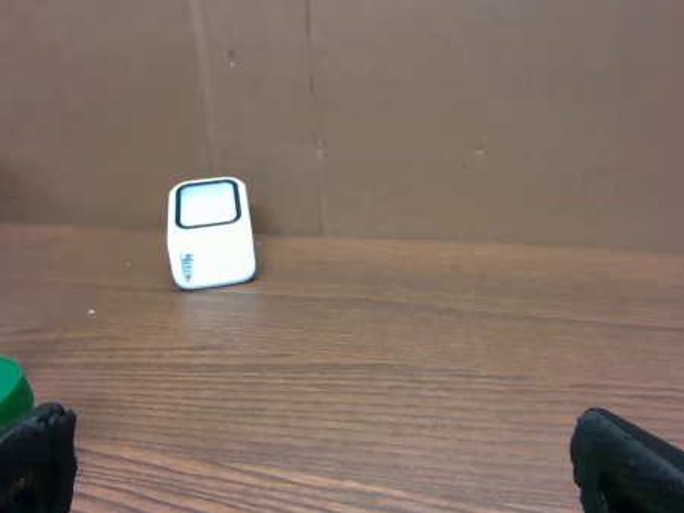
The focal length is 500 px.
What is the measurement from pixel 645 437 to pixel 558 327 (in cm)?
39.7

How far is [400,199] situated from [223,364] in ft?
1.013

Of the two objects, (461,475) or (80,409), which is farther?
(80,409)

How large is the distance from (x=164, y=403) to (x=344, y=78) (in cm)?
39.7

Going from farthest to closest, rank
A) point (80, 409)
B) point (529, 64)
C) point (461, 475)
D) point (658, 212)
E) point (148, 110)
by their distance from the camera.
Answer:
point (148, 110) → point (658, 212) → point (529, 64) → point (80, 409) → point (461, 475)

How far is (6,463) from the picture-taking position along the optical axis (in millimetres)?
75

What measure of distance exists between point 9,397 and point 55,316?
0.852 feet

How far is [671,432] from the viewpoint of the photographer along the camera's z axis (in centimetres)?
33.0

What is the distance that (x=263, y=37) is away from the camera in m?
0.569

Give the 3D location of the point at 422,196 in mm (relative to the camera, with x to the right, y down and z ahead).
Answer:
(98, -74, 609)

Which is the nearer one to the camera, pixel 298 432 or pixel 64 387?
pixel 298 432

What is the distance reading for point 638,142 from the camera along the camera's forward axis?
528 millimetres

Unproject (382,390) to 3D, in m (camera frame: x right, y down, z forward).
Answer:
(0.031, 0.102, 0.380)

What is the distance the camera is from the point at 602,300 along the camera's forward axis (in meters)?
0.482

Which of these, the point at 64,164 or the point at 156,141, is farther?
the point at 64,164

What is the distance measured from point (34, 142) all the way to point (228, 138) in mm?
312

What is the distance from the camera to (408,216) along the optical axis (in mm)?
624

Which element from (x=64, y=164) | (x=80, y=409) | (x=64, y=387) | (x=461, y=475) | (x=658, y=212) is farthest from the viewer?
(x=64, y=164)

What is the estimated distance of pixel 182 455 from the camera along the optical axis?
331 millimetres

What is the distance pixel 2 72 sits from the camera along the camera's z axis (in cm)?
67.1

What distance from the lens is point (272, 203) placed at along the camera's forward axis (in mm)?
661

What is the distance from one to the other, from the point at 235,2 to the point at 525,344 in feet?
1.572

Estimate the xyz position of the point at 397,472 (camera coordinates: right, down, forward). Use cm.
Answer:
(3.5, 13.5, 31.1)
